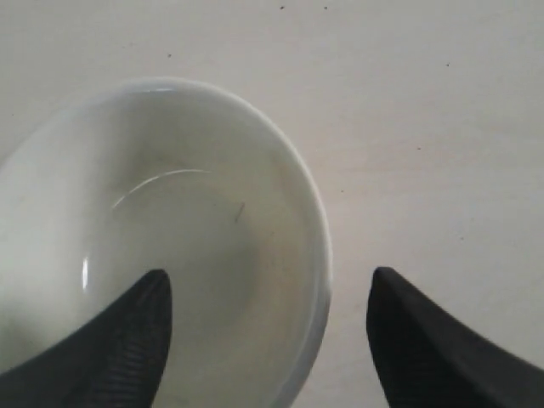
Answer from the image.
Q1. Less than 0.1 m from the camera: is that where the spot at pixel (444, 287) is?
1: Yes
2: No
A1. 2

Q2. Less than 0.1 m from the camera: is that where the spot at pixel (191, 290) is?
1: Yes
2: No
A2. 2

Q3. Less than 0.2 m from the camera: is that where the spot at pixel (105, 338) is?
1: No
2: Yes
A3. 2

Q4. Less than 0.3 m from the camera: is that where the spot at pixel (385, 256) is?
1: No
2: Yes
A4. 2

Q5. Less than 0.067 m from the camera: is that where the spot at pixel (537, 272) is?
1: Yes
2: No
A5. 2

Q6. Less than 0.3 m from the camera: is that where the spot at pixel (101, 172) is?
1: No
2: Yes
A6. 2

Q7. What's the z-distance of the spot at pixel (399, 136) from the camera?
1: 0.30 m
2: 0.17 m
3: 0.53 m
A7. 2

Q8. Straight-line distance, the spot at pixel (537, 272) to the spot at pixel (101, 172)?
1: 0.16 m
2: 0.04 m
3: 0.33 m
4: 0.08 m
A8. 1

